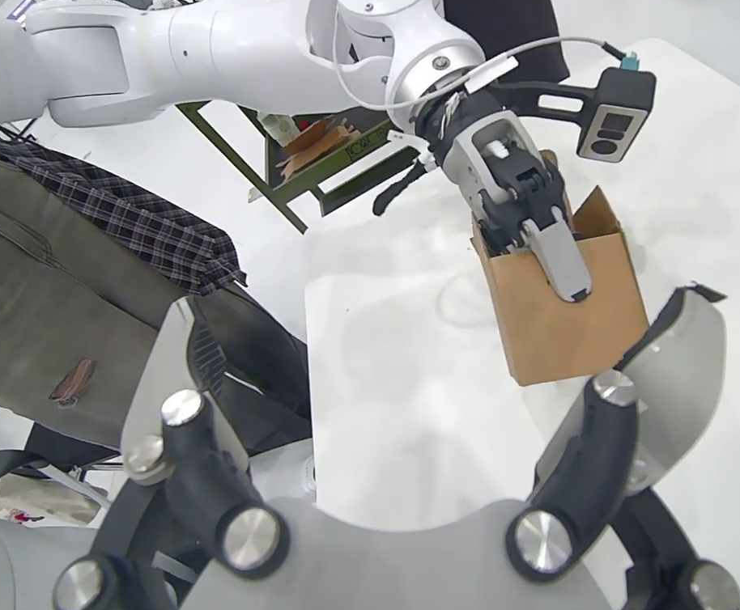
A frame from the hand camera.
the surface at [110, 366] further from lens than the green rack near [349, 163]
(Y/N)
N
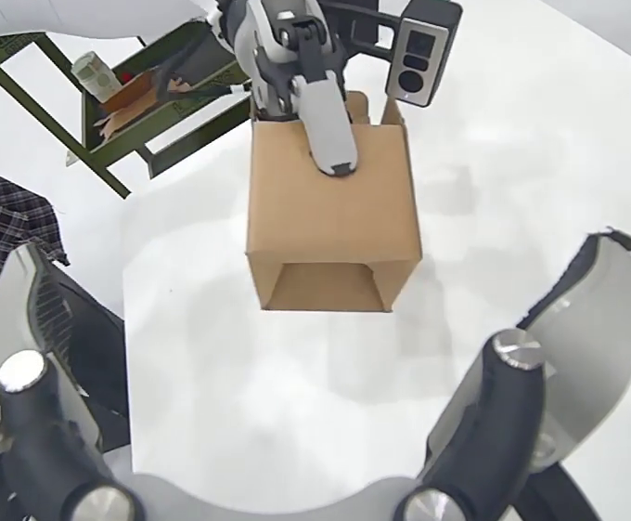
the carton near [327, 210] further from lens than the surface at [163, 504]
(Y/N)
Y
